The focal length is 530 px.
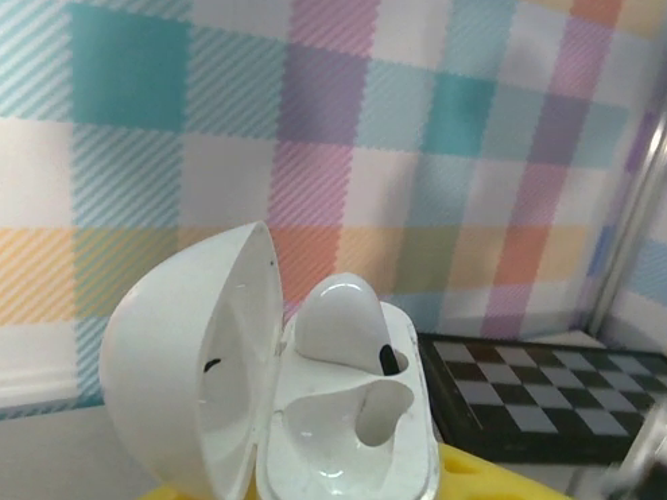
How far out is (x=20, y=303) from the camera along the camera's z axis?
1.487ft

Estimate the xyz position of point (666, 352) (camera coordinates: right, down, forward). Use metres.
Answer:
(0.515, 0.158, 0.794)

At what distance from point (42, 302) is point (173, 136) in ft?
0.603

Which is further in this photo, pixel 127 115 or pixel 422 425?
pixel 127 115

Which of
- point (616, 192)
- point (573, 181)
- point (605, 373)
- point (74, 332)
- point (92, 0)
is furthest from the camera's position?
point (616, 192)

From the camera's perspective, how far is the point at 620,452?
507 millimetres

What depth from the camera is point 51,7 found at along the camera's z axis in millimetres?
396

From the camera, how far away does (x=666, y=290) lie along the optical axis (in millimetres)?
794

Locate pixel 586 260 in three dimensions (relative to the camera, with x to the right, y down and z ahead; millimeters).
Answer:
(406, 17, 836)

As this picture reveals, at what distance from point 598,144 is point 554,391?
1.243 ft

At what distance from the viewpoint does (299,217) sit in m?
0.555

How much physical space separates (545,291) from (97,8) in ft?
2.268

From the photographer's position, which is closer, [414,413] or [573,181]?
[414,413]

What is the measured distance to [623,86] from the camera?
2.377ft

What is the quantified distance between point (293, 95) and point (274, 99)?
0.063 ft

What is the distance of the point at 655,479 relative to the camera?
0.522ft

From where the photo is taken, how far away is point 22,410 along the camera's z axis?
0.479 meters

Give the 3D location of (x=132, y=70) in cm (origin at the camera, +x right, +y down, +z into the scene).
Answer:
(-16.1, -14.4, 43.5)

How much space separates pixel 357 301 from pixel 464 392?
0.499m

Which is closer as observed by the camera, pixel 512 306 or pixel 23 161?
pixel 23 161

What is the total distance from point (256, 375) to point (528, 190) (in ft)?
2.299

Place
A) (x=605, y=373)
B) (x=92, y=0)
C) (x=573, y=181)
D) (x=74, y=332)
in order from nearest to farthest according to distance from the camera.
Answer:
(x=92, y=0), (x=74, y=332), (x=605, y=373), (x=573, y=181)

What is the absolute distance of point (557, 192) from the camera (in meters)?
0.739
